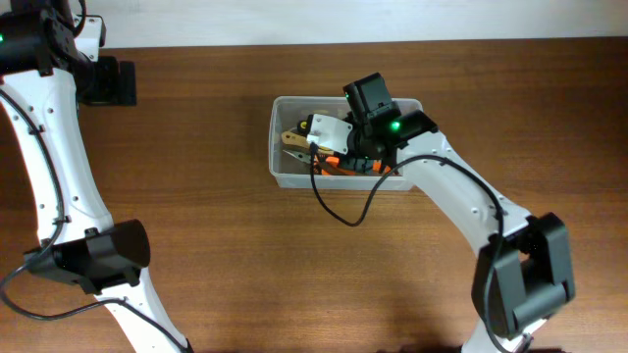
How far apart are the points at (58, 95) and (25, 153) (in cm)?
6.8
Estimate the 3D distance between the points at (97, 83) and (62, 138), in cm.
19.3
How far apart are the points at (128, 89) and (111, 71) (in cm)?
3.5
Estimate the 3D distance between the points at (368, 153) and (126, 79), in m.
0.38
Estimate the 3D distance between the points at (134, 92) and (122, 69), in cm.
4.2
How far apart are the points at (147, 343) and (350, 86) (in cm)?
46.5
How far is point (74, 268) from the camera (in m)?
0.52
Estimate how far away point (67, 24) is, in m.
0.55
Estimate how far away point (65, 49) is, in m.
0.48
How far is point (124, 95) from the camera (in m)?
0.66
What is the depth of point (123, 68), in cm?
66.4
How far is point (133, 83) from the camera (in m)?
0.66
